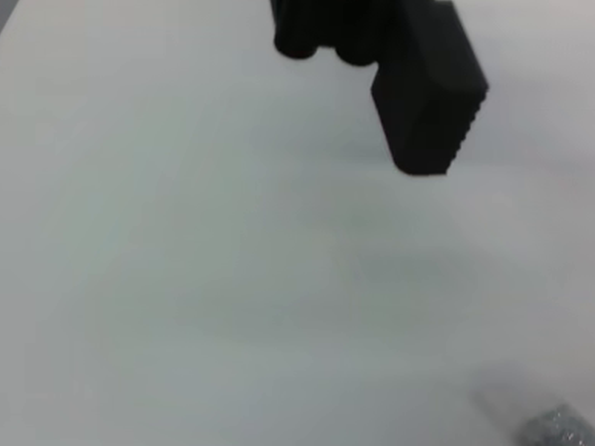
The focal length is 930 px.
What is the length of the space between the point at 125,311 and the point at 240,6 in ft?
0.59

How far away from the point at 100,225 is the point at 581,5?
9.17 inches

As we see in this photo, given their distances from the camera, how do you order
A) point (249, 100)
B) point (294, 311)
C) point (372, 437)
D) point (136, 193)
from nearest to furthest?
point (372, 437) → point (294, 311) → point (136, 193) → point (249, 100)

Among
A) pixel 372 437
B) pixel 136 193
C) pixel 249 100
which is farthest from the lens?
pixel 249 100

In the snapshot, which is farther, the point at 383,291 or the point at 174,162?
the point at 174,162

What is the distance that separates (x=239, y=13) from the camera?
39.4 cm

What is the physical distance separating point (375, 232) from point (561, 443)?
93 mm

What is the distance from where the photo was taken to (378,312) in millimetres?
268

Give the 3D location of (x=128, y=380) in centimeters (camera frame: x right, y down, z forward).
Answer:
(-4.5, 4.2, 24.6)

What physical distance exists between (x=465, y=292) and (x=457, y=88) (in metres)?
0.13

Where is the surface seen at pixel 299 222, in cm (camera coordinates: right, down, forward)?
(0.0, 0.0, 29.7)

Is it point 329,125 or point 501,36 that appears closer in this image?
point 329,125

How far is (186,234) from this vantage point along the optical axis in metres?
0.29

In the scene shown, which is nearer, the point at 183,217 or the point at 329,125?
the point at 183,217

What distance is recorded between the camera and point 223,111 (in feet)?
1.12

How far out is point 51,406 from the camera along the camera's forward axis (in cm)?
23.9

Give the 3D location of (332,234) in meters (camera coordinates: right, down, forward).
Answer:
(0.011, 0.004, 0.293)

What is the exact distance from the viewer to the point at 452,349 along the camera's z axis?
25.9 cm

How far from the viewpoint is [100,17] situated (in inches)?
15.26

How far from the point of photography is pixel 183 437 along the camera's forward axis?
9.18 inches

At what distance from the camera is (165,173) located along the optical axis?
31.4 centimetres

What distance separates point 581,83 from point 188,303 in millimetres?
183

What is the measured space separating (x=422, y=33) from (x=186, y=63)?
0.716ft
